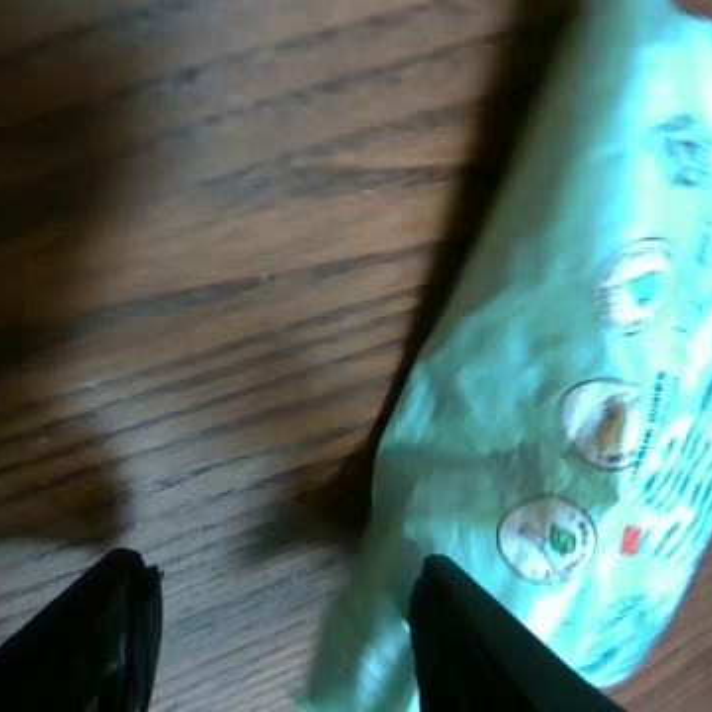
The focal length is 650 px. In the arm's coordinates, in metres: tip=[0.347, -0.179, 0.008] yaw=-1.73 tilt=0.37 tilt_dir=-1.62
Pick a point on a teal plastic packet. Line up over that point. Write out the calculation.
Teal plastic packet: at (685, 224)
Where the gripper would land: (234, 517)
Error right in the image ≈ 0.063 m
Error up in the image ≈ 0.051 m
Image right, in the arm's axes = (cos(yaw), sin(yaw)) = (cos(-1.73), sin(-1.73)) = (-0.159, -0.987)
Image up, in the arm's axes = (-sin(yaw), cos(yaw)) = (0.987, -0.159)
Move = error right · image right + error up · image up = 0.063 · (-0.159, -0.987) + 0.051 · (0.987, -0.159) = (0.040, -0.070) m
Target = tip + move = (0.347, -0.179) + (0.040, -0.070) = (0.387, -0.249) m
Length of the move = √(0.040² + (-0.070)²) = 0.081 m
Lined up already (within 0.02 m)? 0.081 ≥ 0.02, so no
